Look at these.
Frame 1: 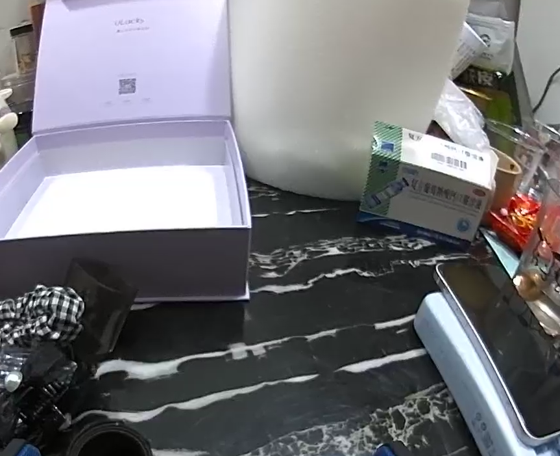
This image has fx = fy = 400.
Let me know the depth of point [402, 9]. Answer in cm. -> around 29.9 centimeters
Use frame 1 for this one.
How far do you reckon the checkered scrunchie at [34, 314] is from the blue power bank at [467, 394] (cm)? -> around 25.6 centimeters
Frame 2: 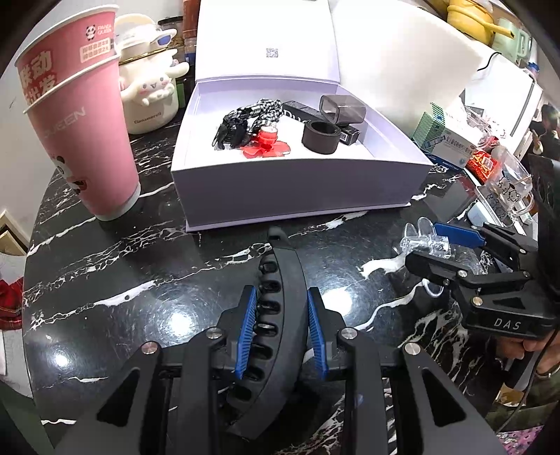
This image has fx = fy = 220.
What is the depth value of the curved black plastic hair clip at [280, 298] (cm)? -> around 11.2 centimeters
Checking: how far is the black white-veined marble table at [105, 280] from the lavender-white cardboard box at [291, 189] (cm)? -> around 16.0 centimeters
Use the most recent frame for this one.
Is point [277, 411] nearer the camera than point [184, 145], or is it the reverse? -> point [277, 411]
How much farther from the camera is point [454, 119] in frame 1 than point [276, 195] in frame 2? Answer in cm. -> 23.3 centimeters
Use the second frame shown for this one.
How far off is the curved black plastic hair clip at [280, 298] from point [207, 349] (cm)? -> around 5.2 centimeters
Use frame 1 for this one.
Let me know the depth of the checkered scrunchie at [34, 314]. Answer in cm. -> around 18.7 centimeters
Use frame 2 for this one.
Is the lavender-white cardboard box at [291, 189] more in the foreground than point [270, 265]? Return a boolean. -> false
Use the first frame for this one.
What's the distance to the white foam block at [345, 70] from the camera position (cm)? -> around 34.7 centimeters
